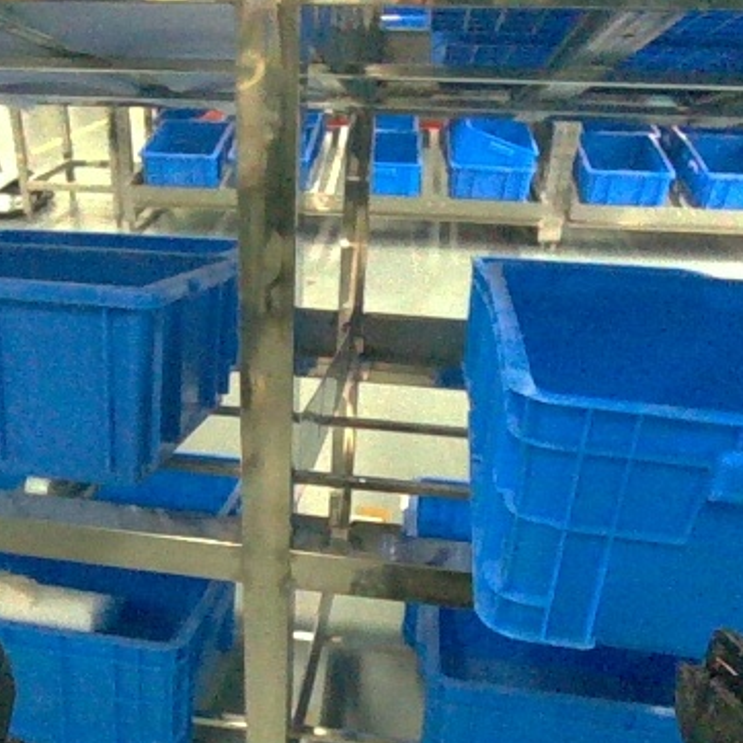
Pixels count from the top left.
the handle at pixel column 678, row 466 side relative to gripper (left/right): right
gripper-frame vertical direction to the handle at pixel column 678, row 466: down
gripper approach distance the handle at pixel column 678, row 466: 12 in
